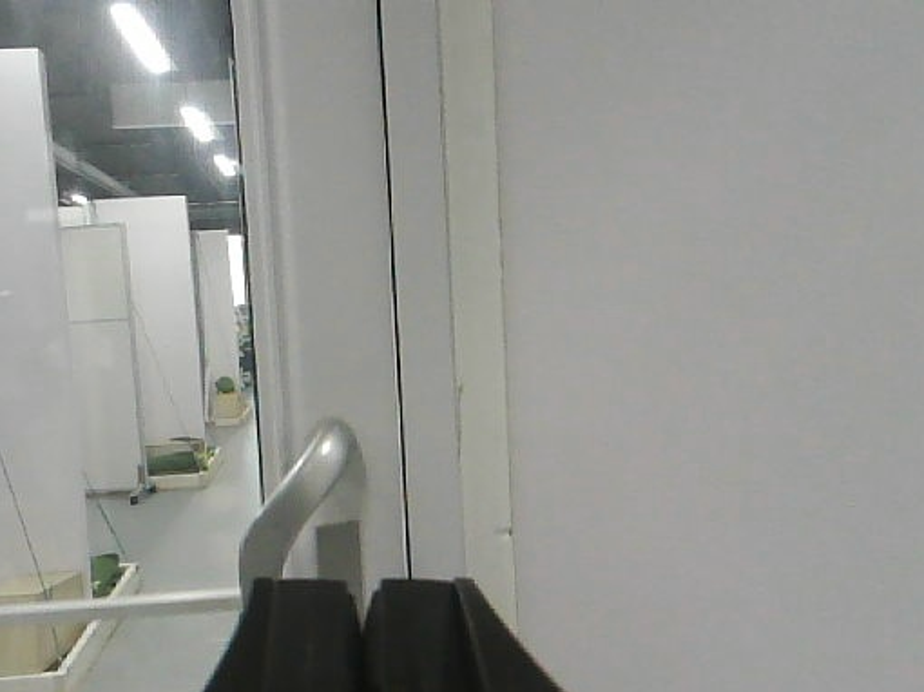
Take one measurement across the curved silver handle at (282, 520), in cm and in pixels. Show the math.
True size ~ 10.4 cm
Edge pixels: (241, 586), (345, 424)
Size in pixels = sqrt((345 - 241)**2 + (586 - 424)**2) = 193 px
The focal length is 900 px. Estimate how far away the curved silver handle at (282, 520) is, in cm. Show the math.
Depth = focal length * true size / size in pixels = 900 * 10.4 / 193 = 48.5 cm
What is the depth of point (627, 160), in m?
0.510
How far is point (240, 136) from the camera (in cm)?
51.5
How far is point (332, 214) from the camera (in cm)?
49.4
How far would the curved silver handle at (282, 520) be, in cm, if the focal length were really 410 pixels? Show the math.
Depth = focal length * true size / size in pixels = 410 * 10.4 / 193 = 22.1 cm
